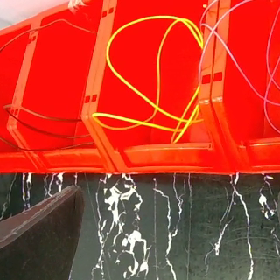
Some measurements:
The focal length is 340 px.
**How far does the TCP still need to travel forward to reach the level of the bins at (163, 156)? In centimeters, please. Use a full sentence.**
Counting only the direction the gripper points, the bins at (163, 156) is ahead of the jaw tips by 10.3cm.

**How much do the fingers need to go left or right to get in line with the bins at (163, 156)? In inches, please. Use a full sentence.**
The left/right gap between the gripper fingers and the bins at (163, 156) measures 0.6in left.

